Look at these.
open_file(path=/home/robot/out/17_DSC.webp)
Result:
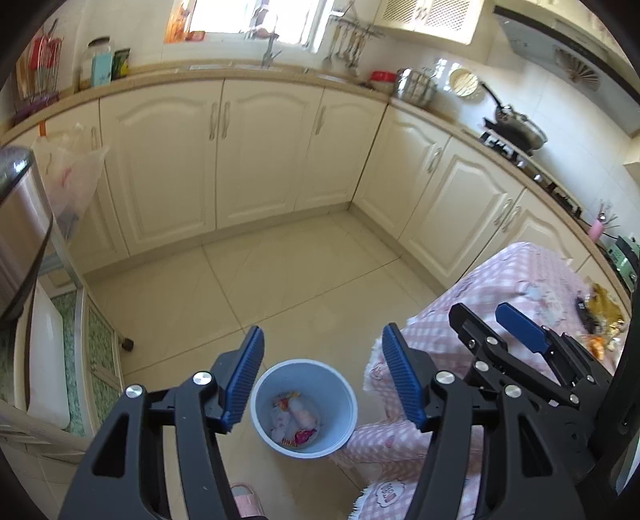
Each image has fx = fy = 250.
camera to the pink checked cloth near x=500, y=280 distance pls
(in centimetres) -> 27
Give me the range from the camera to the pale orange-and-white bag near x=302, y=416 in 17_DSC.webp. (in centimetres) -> 65
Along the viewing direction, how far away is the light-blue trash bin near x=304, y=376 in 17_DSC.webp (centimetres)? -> 60
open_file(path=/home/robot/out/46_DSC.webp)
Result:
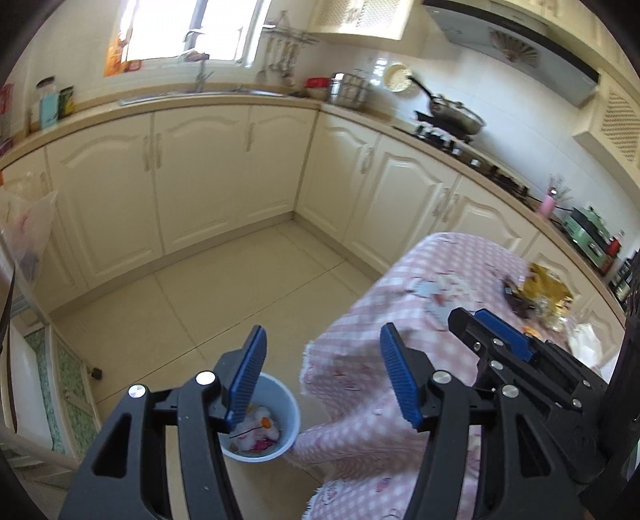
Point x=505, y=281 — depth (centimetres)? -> 31
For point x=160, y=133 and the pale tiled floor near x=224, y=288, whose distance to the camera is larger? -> pale tiled floor near x=224, y=288
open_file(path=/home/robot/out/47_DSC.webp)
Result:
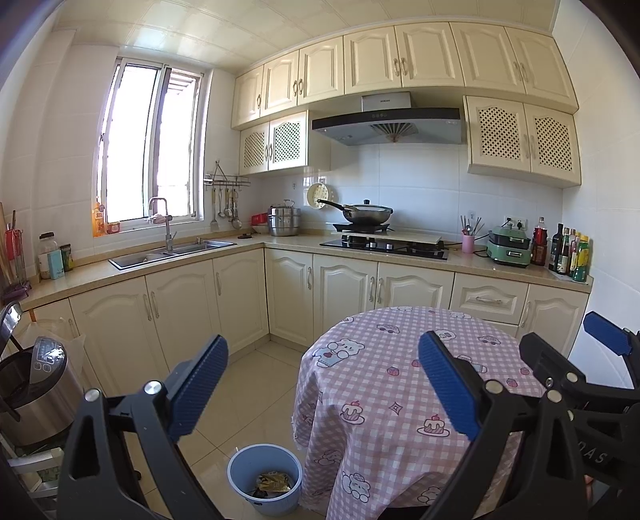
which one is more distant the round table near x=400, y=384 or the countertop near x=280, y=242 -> countertop
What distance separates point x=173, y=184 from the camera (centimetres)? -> 166
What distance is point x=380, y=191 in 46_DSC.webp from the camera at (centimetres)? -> 112
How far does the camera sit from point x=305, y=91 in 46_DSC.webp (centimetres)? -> 151
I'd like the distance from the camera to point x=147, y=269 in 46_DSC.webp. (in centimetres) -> 96
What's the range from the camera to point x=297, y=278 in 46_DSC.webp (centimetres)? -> 124
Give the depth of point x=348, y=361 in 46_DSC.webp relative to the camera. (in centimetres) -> 36
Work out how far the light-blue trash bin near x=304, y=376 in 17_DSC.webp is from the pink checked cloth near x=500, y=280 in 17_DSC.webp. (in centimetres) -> 52
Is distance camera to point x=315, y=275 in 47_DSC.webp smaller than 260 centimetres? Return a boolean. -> true
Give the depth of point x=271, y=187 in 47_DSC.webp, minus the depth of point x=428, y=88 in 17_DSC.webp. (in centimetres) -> 110
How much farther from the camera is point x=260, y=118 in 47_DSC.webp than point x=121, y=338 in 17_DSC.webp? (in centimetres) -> 106
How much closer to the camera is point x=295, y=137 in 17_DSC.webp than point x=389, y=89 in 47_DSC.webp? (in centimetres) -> 19
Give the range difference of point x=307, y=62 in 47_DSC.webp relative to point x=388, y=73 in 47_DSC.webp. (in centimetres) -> 24
